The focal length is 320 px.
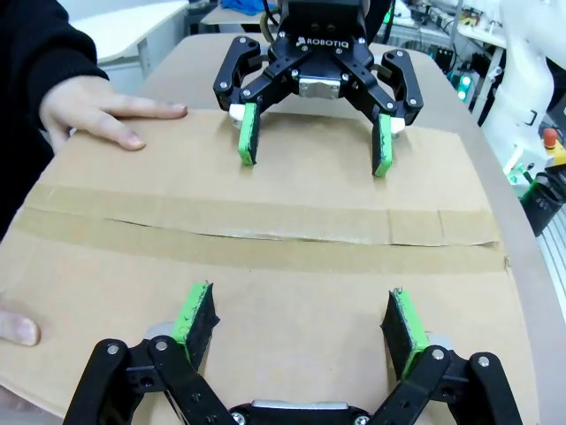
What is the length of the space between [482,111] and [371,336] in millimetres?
1781

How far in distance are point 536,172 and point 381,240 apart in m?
0.64

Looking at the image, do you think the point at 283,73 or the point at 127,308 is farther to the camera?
the point at 283,73

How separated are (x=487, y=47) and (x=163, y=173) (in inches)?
67.12

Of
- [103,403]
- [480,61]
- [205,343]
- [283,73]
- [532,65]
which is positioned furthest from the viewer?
[480,61]

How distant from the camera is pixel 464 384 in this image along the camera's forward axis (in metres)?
0.08

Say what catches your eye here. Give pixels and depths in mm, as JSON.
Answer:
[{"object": "tape strip", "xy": [266, 232], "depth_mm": 178}]

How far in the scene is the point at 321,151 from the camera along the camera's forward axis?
0.736 feet

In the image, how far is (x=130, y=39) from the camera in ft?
2.37

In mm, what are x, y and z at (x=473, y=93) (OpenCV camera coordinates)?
(1180, -767, 1653)

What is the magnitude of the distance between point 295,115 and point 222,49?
467mm

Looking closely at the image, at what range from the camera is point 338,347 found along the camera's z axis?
134 millimetres

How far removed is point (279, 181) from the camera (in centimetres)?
20.4

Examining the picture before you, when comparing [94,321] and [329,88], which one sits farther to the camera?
[329,88]

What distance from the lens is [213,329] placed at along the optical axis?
5.47 inches

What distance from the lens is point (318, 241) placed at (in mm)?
174

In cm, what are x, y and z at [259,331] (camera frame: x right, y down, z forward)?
(-1.1, 5.2, 13.9)

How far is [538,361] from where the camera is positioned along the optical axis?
0.696ft
